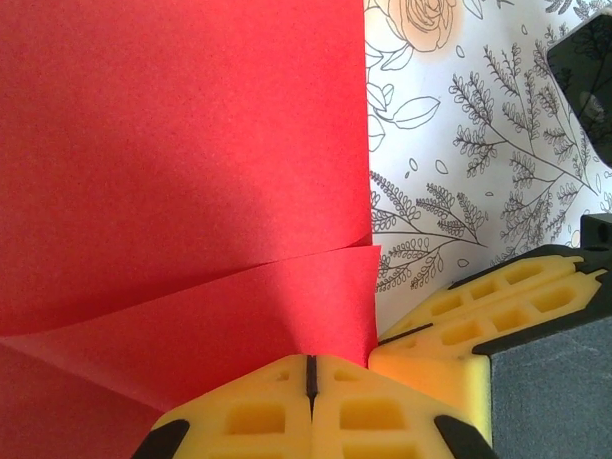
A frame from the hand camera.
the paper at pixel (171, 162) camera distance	80 mm.
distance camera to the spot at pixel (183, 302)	84 mm.
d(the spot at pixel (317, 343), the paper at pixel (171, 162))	60 mm.
